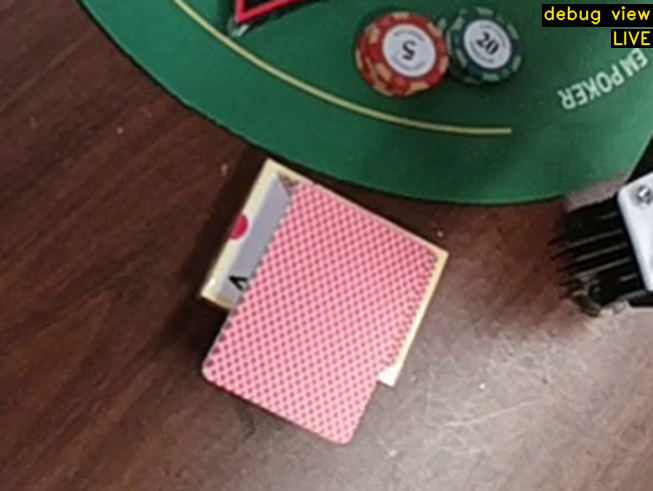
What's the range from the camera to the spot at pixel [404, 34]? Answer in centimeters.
Around 35.1 centimeters
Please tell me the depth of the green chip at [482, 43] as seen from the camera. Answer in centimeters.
Around 37.0 centimeters
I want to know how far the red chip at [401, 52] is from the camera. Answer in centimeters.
Around 34.9 centimeters
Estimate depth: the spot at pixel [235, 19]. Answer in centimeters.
Around 33.5 centimeters
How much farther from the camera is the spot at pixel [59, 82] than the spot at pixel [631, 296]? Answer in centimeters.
Around 7.8 centimeters
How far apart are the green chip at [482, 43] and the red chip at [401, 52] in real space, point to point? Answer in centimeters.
Around 5.0 centimeters
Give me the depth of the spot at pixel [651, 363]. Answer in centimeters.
Around 37.9 centimeters
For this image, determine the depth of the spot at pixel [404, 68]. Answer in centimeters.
Around 34.9 centimeters
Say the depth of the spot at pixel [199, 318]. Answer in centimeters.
Around 32.4 centimeters
